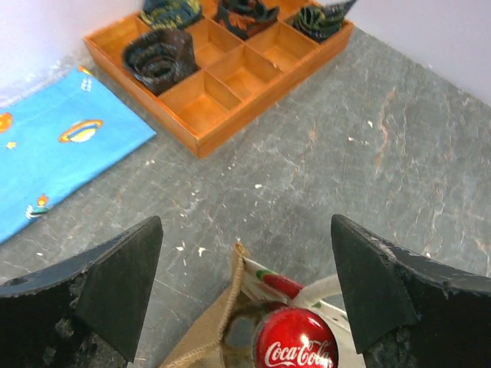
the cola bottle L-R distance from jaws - right by 0.8 centimeters
